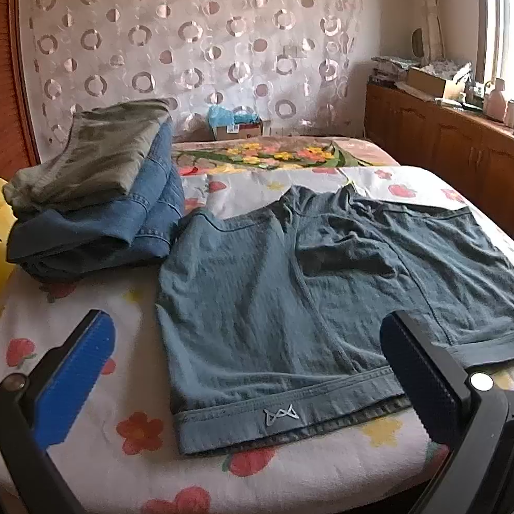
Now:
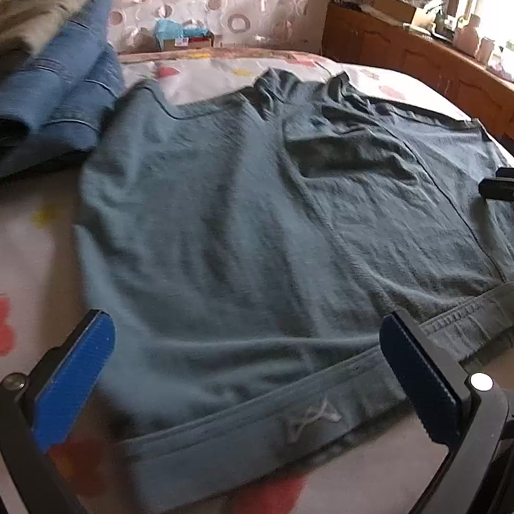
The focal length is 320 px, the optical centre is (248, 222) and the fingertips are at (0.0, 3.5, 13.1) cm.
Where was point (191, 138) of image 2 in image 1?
[232, 248]
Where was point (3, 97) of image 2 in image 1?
[109, 222]
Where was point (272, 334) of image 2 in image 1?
[267, 371]
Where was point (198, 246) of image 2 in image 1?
[231, 320]
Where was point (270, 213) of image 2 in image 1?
[277, 302]
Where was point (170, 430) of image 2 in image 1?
[203, 409]
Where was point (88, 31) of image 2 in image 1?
[157, 166]
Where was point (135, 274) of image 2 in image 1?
[193, 334]
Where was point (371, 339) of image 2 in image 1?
[327, 377]
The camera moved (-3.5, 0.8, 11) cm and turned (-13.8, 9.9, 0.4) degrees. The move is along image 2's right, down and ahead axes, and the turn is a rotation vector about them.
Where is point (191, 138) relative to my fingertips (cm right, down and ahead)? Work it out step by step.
In image 1: (232, 248)
Lens distortion: too large to triangulate
Depth by eye ≈ 23.3 cm
Right of the camera ≈ -4.3 cm
Down from the camera ≈ -6.3 cm
From the fingertips = (right, down, depth) − fingertips = (-4.3, -6.3, 23.3) − (0.0, 3.5, 13.1) = (-4.3, -9.8, 10.2) cm
If I closed now, would that point be between the fingertips? no
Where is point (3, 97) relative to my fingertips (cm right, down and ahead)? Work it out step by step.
In image 1: (109, 222)
Lens distortion: too large to triangulate
Depth by eye ≈ 12.7 cm
Right of the camera ≈ -13.5 cm
Down from the camera ≈ -6.9 cm
From the fingertips = (right, down, depth) − fingertips = (-13.5, -6.9, 12.7) − (0.0, 3.5, 13.1) = (-13.5, -10.4, -0.4) cm
If I closed now, would that point be between the fingertips? no
